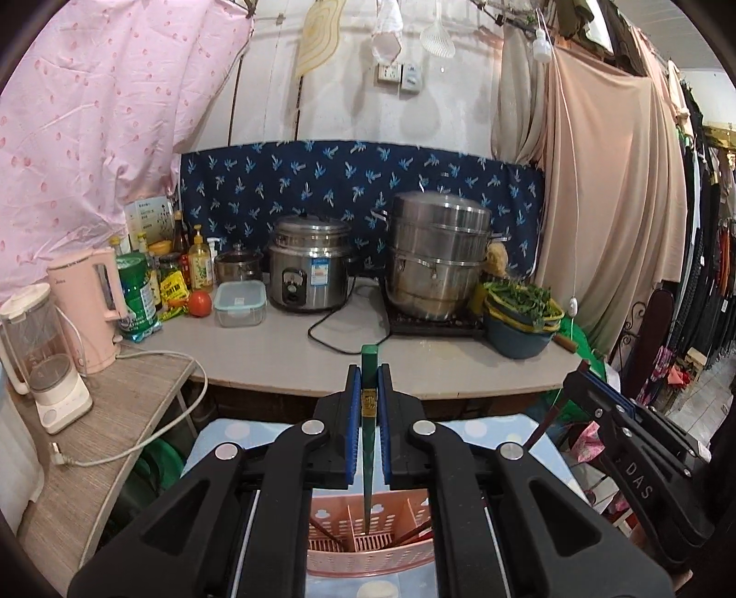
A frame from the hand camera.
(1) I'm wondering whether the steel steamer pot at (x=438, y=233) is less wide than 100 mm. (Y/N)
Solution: N.
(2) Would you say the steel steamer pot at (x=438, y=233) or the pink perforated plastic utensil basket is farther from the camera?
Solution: The steel steamer pot is the more distant one.
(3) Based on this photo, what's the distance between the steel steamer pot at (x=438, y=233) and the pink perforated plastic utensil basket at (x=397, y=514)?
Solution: Estimated: 580 mm.
